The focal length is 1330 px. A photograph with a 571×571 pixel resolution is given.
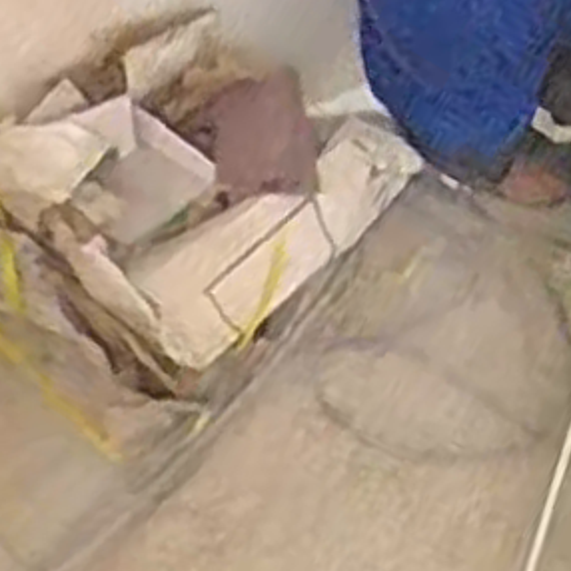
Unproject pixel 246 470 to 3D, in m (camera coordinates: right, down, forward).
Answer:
(-0.035, 0.171, 1.280)

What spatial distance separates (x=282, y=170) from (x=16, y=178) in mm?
303

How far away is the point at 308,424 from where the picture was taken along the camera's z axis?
4.403ft

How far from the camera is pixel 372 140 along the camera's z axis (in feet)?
5.193

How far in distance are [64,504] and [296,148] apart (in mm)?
460

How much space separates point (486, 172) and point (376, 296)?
260 mm

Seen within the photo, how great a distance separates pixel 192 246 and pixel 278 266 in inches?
4.07

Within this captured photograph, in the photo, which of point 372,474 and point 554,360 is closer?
point 372,474

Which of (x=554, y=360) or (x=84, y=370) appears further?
(x=554, y=360)

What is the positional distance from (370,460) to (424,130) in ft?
1.575

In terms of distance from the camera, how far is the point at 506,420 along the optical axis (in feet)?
4.559

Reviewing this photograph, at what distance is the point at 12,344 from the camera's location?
1366 millimetres

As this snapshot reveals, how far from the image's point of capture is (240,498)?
1251 mm

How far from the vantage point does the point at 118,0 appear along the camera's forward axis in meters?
1.382

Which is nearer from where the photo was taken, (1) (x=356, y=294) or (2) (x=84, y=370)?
(2) (x=84, y=370)

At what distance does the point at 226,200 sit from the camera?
1.427 meters

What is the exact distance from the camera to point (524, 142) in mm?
1573

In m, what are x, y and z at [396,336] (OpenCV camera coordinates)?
(0.119, 0.054, 1.435)

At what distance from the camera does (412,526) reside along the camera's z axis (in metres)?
1.273

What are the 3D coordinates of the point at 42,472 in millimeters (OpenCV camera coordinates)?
(-224, 172, 1287)

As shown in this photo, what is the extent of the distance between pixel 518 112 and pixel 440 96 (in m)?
0.100
